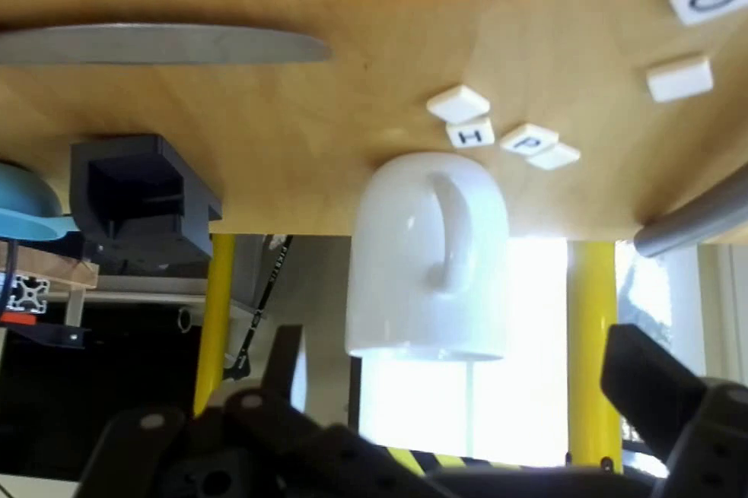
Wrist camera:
Does a 4 cm opening suffice to grasp the white cup @ 427,278 across its width? Reply YES or NO.
Answer:
NO
In this picture, how far from the camera is the white cup @ 427,278?
Answer:
Looks like 25.0 cm.
